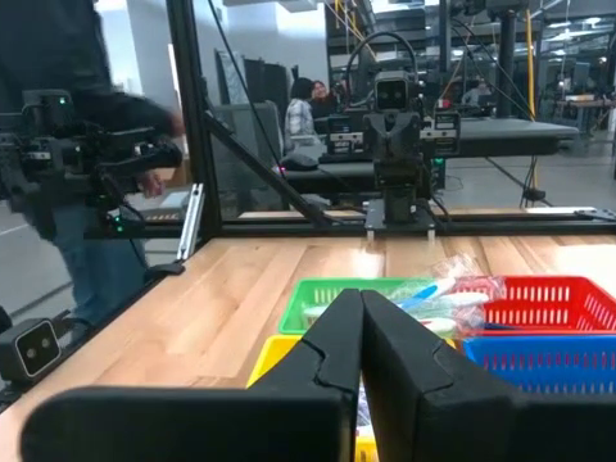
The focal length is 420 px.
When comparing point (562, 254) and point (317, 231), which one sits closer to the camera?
point (562, 254)

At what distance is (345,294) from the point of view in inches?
3.98

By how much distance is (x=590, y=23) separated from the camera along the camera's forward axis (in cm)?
399.6

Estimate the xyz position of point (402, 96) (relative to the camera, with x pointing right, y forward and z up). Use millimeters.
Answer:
(130, 566, 184)

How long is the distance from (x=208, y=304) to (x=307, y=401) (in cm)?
53.7

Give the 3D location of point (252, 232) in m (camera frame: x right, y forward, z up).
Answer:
(-0.106, 0.807, -0.004)

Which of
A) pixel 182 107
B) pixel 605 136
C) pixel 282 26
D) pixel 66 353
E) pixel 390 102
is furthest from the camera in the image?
pixel 605 136

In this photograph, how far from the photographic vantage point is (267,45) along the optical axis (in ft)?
12.69

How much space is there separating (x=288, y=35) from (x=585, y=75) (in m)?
3.01

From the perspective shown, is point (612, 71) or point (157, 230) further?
point (612, 71)

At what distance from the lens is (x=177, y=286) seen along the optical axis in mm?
612

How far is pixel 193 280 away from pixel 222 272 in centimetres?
4.5

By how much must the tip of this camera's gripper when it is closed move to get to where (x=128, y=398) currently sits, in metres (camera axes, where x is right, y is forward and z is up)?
(-0.030, -0.074, 0.006)

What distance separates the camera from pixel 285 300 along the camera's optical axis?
0.54 metres

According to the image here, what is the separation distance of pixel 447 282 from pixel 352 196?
0.74 m

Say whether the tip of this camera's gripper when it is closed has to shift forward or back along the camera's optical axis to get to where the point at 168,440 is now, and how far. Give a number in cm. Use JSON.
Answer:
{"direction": "back", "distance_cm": 7.4}

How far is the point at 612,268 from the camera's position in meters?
0.56

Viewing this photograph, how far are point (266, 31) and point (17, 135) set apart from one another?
3550 millimetres

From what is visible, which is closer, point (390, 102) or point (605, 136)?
point (390, 102)

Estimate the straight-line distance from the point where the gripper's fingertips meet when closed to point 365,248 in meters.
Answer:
0.60

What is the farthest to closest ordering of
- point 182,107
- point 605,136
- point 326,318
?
point 605,136
point 182,107
point 326,318

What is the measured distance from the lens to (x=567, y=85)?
162.16 inches

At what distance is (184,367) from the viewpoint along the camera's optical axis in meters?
0.42

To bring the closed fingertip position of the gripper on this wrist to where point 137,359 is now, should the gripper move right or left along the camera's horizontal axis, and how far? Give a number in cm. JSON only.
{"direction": "left", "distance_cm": 19.2}

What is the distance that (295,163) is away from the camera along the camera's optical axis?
1125 mm

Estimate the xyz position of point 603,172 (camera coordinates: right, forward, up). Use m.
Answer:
(3.197, 4.325, 0.630)

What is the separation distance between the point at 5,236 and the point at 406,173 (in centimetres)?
406.3
